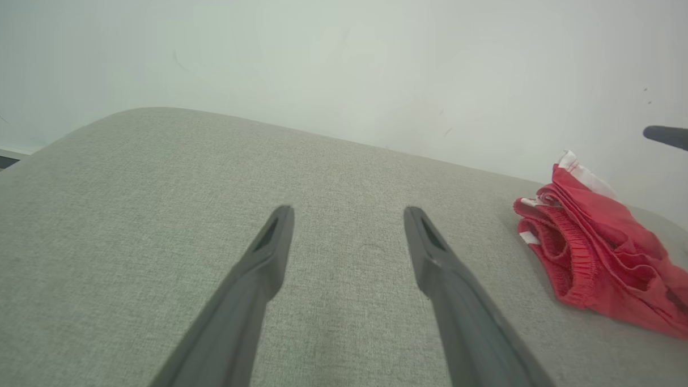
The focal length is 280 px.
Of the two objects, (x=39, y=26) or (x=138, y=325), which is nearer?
(x=138, y=325)

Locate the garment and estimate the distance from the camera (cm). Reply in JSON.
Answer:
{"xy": [604, 246], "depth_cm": 22.6}

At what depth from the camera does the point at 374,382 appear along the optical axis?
15.9 centimetres

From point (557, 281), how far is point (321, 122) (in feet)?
1.67

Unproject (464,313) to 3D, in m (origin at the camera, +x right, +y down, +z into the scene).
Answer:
(0.030, 0.030, 0.068)

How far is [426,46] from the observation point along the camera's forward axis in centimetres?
54.6

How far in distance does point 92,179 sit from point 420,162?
40.1cm

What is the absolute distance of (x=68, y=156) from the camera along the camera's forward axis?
27.7cm

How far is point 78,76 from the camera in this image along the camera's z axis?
1.840ft

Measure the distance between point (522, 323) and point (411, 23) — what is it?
1.732 feet

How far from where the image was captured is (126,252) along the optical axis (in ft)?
0.62

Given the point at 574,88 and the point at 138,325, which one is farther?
the point at 574,88

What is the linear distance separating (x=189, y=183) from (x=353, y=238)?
0.17m

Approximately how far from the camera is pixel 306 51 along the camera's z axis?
54.8 cm

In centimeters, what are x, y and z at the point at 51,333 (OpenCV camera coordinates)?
(-16.8, 8.0, 14.1)

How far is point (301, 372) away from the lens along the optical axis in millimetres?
154

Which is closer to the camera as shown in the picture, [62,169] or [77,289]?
[77,289]

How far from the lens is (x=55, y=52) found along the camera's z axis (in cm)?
53.4
